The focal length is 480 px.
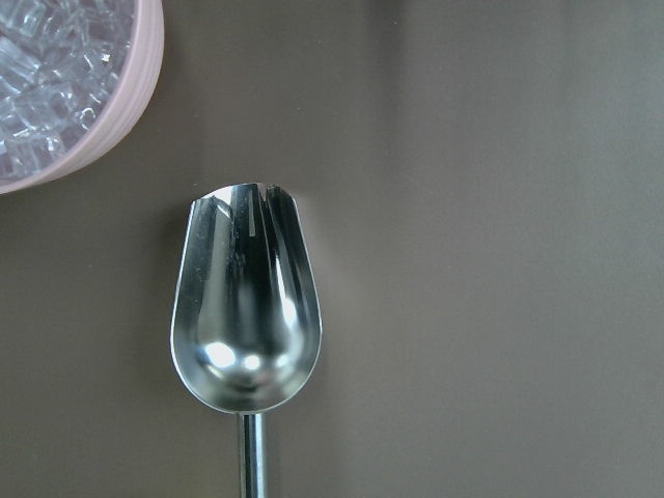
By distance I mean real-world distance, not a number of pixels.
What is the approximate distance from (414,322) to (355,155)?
121mm

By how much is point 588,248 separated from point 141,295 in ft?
1.02

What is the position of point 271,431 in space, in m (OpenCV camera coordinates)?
(-0.045, 0.133, 0.349)

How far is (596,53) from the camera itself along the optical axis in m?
0.30

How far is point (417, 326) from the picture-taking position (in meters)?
0.33

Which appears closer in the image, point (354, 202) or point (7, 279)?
point (354, 202)

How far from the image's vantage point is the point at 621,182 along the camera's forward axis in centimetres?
30.9

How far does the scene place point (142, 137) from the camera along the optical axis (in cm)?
33.7

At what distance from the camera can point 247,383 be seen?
0.32m

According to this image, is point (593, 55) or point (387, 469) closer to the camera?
point (593, 55)

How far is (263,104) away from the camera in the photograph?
1.070 ft

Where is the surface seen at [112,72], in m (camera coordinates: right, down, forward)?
(-0.126, -0.100, 0.274)

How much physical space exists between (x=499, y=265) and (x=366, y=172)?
10.8cm

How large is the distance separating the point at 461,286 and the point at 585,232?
0.286 ft

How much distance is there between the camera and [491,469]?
0.34 meters

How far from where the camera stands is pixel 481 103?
31.2 centimetres

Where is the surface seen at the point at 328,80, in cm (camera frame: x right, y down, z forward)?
(-0.3, -11.2, 32.0)

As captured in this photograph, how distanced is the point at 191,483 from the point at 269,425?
3.04 inches

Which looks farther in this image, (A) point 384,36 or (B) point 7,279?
(B) point 7,279

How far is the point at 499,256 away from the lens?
321 millimetres

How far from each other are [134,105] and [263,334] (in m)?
0.16
